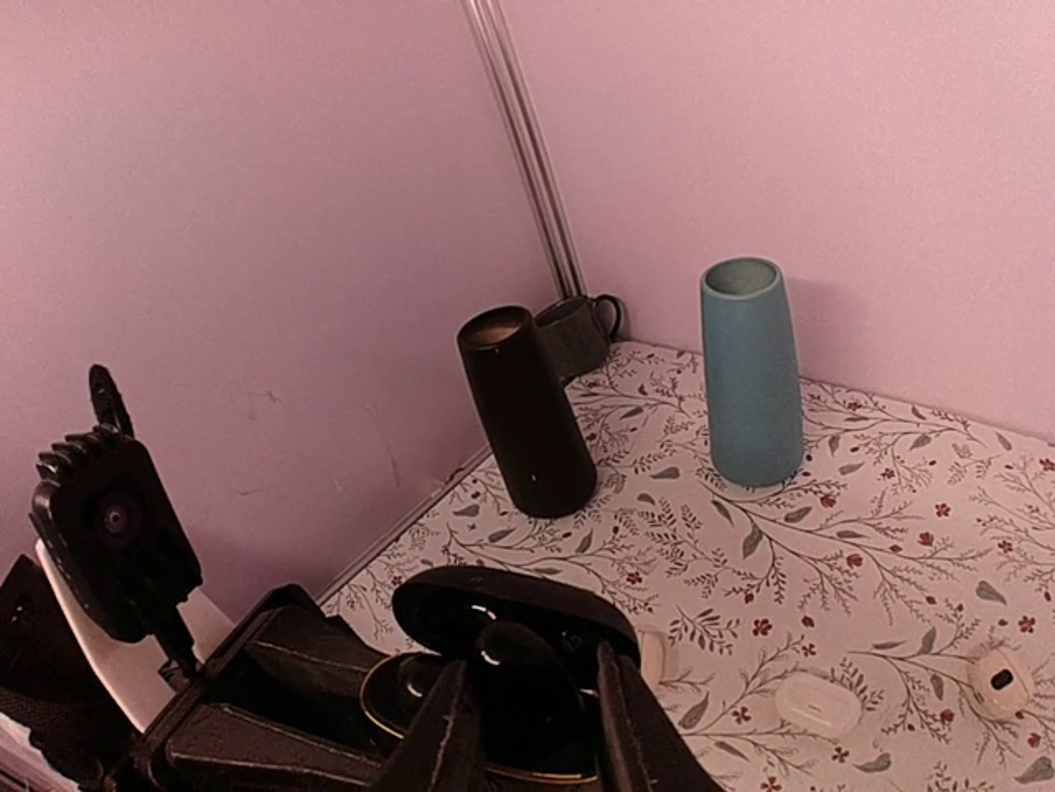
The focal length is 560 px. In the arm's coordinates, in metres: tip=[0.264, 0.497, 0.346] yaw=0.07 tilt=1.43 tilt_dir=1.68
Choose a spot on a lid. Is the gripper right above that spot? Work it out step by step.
Lid: pixel (445, 603)
Spot straight below the gripper: (537, 681)
Error right in the picture ≈ -0.018 m
Error up in the picture ≈ 0.018 m
Picture right, in the arm's axes = (cos(yaw), sin(yaw)) = (cos(0.07), sin(0.07)) = (0.998, 0.070)
Picture up, in the arm's axes = (-sin(yaw), cos(yaw)) = (-0.070, 0.998)
Move = error right × picture right + error up × picture up = -0.018 × (0.998, 0.070) + 0.018 × (-0.070, 0.998) = (-0.019, 0.017) m
New position = tip + move = (0.264, 0.497) + (-0.019, 0.017) = (0.245, 0.514) m
Distance to move = √((-0.019)² + 0.017²) = 0.025 m
Lined up (within 0.02 m)? 0.025 ≥ 0.02, so no
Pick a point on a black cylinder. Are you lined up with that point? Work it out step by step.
Black cylinder: pixel (536, 441)
Spot straight below the gripper: (537, 681)
Error right in the picture ≈ -0.063 m
Error up in the picture ≈ 0.368 m
Picture right, in the arm's axes = (cos(yaw), sin(yaw)) = (cos(0.07), sin(0.07)) = (0.998, 0.070)
Picture up, in the arm's axes = (-sin(yaw), cos(yaw)) = (-0.070, 0.998)
Move = error right × picture right + error up × picture up = -0.063 × (0.998, 0.070) + 0.368 × (-0.070, 0.998) = (-0.089, 0.363) m
New position = tip + move = (0.264, 0.497) + (-0.089, 0.363) = (0.175, 0.860) m
Distance to move = √((-0.089)² + 0.363²) = 0.374 m
Lined up (within 0.02 m)? 0.374 ≥ 0.02, so no
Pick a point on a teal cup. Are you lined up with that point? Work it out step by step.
Teal cup: pixel (749, 337)
Spot straight below the gripper: (537, 681)
Error right in the picture ≈ 0.139 m
Error up in the picture ≈ 0.333 m
Picture right, in the arm's axes = (cos(yaw), sin(yaw)) = (cos(0.07), sin(0.07)) = (0.998, 0.070)
Picture up, in the arm's axes = (-sin(yaw), cos(yaw)) = (-0.070, 0.998)
Move = error right × picture right + error up × picture up = 0.139 × (0.998, 0.070) + 0.333 × (-0.070, 0.998) = (0.115, 0.342) m
New position = tip + move = (0.264, 0.497) + (0.115, 0.342) = (0.379, 0.839) m
Distance to move = √(0.115² + 0.342²) = 0.361 m
Lined up (within 0.02 m)? 0.361 ≥ 0.02, so no
